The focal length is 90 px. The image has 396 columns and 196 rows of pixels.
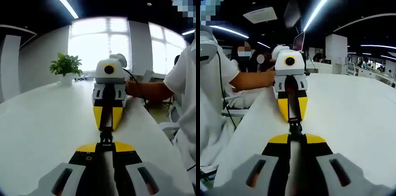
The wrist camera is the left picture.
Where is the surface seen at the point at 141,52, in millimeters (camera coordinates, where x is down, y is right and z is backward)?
(-1230, 1148, -1871)

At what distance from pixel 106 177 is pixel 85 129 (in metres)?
0.111

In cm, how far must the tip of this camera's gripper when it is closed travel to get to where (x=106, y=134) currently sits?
2.5

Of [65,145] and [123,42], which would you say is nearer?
[65,145]

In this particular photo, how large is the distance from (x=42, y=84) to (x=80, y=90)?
244.8cm

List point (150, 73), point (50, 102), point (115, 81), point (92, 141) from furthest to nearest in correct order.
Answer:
point (150, 73) > point (50, 102) > point (115, 81) > point (92, 141)

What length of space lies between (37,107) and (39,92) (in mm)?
434

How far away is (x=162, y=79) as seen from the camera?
1952mm

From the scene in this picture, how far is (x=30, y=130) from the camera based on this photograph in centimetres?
15.6

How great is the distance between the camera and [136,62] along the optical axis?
1.961 metres

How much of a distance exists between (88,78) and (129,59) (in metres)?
1.512

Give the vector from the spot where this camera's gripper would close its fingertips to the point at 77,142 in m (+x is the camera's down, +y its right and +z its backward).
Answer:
(0.021, -0.041, -0.013)

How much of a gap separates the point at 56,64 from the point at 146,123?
0.937 metres

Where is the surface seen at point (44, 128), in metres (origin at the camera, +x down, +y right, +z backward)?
(0.071, -0.129, -0.169)

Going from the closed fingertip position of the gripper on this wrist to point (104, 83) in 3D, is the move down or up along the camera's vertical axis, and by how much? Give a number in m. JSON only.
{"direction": "up", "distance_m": 0.100}

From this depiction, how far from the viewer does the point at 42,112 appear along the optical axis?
254mm

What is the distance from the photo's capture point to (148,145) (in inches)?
4.38

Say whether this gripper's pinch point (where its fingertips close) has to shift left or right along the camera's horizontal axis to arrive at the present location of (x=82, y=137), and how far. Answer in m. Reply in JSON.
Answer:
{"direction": "left", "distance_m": 0.035}

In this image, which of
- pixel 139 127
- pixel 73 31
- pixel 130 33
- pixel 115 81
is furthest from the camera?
pixel 73 31

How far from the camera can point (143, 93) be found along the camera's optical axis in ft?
1.019

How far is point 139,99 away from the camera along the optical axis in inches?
12.91

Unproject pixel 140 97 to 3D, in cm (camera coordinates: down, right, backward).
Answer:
(-0.5, 16.8, -31.6)

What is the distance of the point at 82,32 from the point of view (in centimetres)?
194.6

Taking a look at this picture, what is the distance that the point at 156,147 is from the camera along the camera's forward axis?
0.333 feet

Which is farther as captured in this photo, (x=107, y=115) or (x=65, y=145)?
(x=107, y=115)

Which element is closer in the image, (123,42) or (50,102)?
(50,102)

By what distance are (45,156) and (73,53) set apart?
8.354 feet
